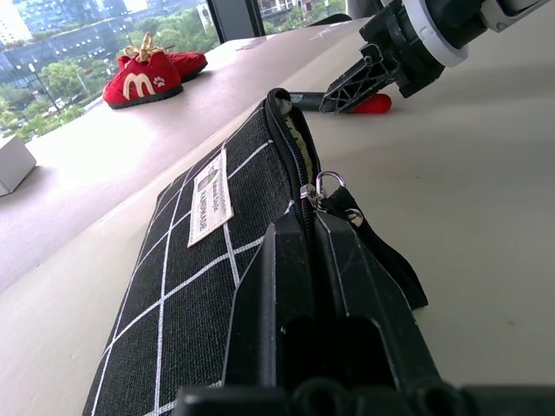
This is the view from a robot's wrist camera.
I'd like the distance from the camera to point [537, 357]. Report lengths in centimeters. -> 11.4 centimetres.
I'd like the distance from the camera to point [349, 262]. Report lengths in centimeters. -> 7.1 centimetres.
I'd like the distance from the camera to point [373, 96]. Report lengths in centimeters. -> 29.0 centimetres.
I'd like the distance from the camera to point [105, 396]. Report lengths in centimeters. -> 12.9 centimetres.
I'd like the distance from the camera to point [179, 382]. Report lengths in centimeters. -> 10.9 centimetres.
I'd like the distance from the camera to point [352, 212]. Report lengths in centimeters. -> 11.6 centimetres.
